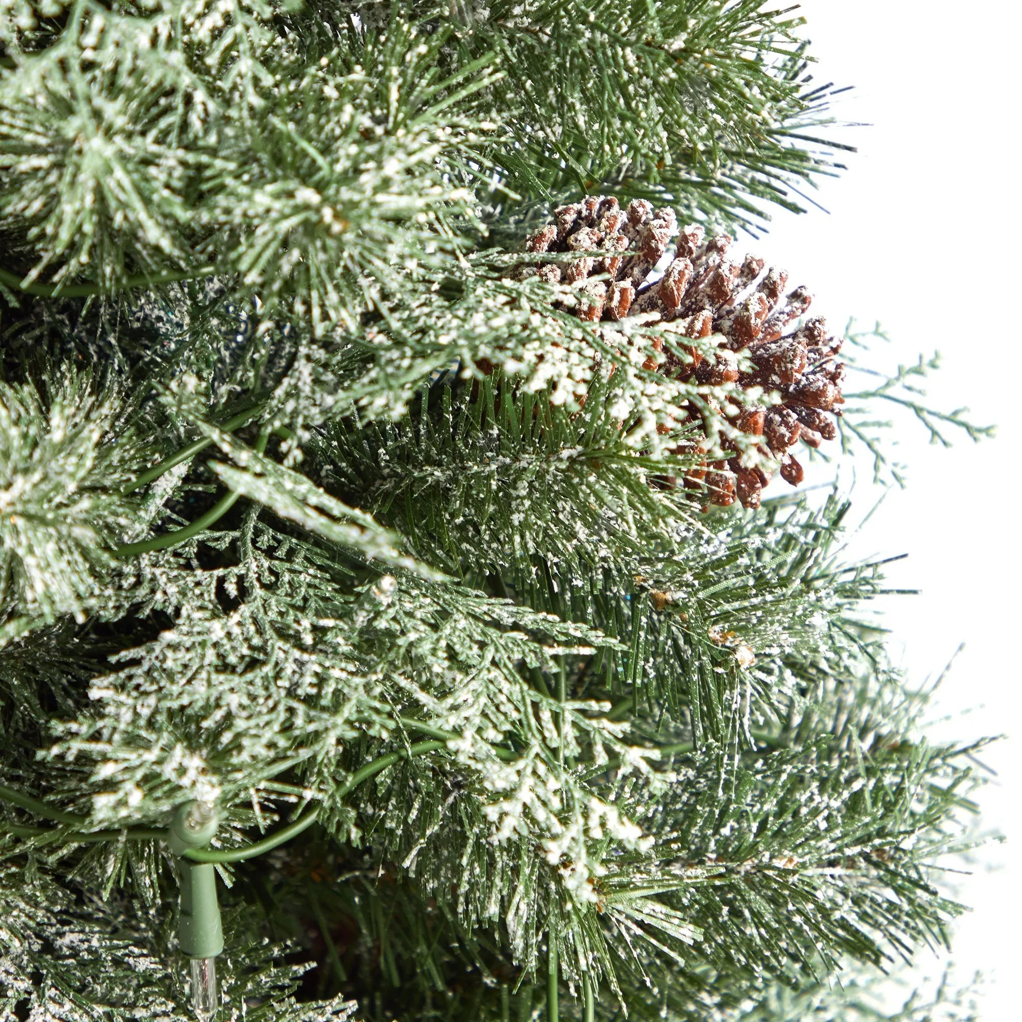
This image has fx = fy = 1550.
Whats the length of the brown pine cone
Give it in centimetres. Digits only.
6.2
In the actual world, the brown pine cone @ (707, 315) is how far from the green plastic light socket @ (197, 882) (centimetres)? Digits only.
12.8
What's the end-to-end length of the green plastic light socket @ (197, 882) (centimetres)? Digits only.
2.6
